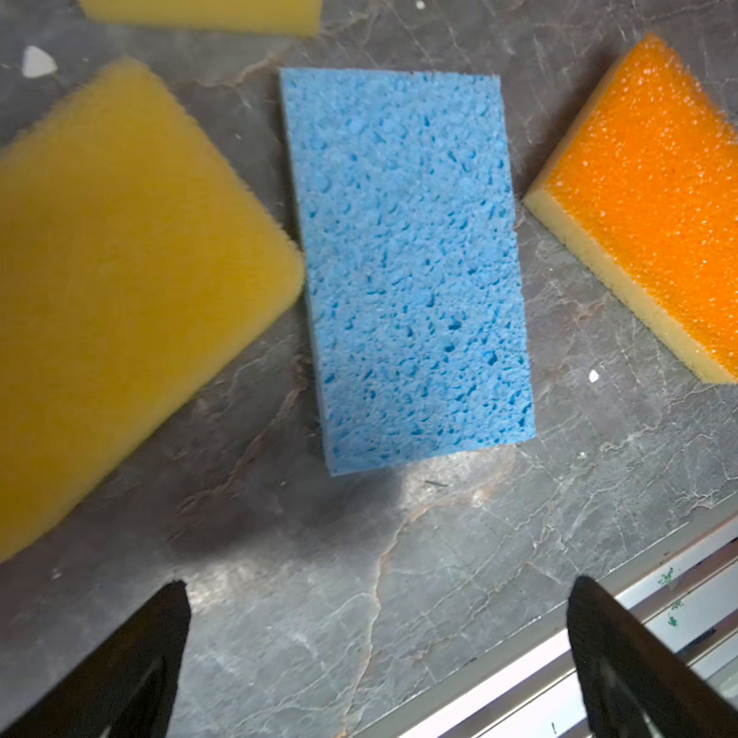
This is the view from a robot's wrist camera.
Relative to the gripper, the yellow sponge at column 19, row 331 is on the left.
To be in line with the blue sponge at column 396, row 142, the fingertips should slide 6mm to the right.
To point right at the orange-topped sponge at column 655, row 193, I need to shift 102mm to the right and 72mm up.
To bring the jaws onto the blue sponge at column 396, row 142 vertically in the wrist view, the gripper should travel 88mm up.
The blue sponge at column 396, row 142 is at a depth of 137mm.
